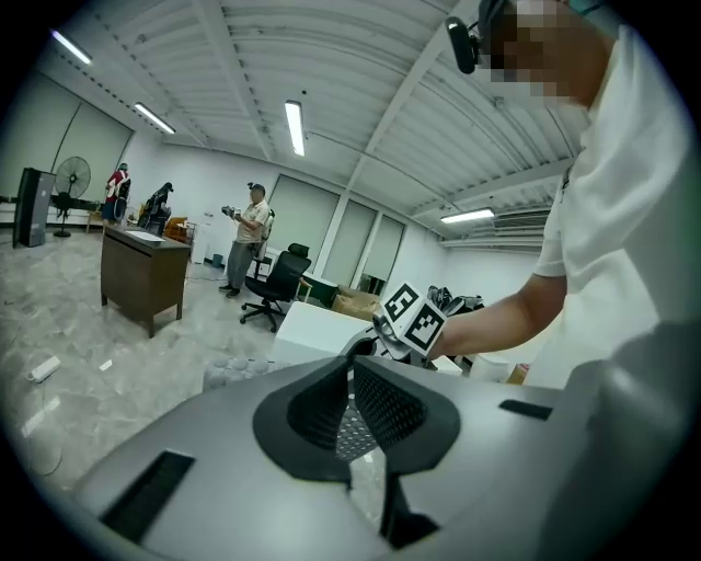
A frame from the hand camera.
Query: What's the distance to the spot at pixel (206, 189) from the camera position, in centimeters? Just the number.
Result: 299.0
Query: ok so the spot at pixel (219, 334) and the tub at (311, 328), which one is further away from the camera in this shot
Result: spot at pixel (219, 334)
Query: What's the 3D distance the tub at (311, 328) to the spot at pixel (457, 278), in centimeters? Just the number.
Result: 414.8
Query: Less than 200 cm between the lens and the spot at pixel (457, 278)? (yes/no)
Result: No.
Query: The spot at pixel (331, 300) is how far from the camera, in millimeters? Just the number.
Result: 3461
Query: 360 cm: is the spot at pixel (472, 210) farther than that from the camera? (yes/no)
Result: No.
